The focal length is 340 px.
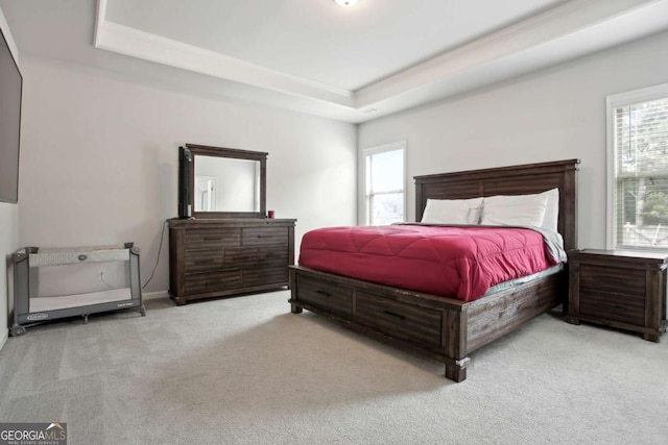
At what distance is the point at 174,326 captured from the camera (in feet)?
9.95

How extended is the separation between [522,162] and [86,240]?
193 inches

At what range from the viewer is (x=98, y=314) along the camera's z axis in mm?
3395

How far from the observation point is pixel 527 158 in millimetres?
3910

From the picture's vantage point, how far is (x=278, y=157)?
5129 mm

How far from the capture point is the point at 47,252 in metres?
3.20

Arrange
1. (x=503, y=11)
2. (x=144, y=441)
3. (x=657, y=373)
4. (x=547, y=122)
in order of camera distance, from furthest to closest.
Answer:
(x=547, y=122) > (x=503, y=11) > (x=657, y=373) > (x=144, y=441)

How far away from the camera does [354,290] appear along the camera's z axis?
275 cm

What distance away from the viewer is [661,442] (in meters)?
1.47

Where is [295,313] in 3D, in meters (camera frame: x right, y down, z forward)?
(-0.38, 0.90, 3.42)

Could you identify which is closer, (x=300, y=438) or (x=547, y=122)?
(x=300, y=438)

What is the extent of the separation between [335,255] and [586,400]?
1.88m

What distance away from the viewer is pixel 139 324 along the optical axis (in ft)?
10.1

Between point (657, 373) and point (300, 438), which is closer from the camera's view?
point (300, 438)

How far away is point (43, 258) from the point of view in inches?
115

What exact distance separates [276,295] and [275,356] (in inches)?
74.9

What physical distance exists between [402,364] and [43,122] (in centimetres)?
406

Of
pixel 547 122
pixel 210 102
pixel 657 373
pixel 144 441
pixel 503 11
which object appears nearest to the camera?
pixel 144 441

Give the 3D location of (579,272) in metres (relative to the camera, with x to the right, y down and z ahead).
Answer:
(2.15, 0.44, 3.02)

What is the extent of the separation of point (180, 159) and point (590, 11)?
432 cm

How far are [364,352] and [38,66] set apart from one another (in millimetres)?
4138

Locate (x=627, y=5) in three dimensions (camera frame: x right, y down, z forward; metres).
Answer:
(2.28, -1.68, 2.68)
